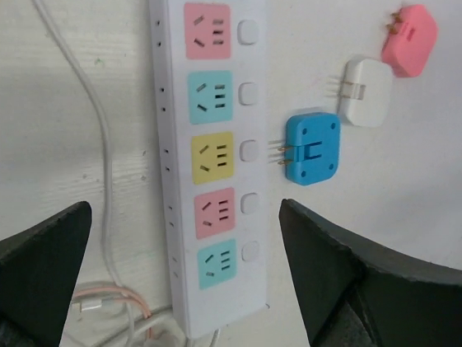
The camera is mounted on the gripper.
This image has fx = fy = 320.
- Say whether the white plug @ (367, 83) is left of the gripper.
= nope
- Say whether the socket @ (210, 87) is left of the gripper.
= nope
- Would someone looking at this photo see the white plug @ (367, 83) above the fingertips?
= yep
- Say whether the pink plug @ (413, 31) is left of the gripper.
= nope
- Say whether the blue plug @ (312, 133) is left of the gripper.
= nope
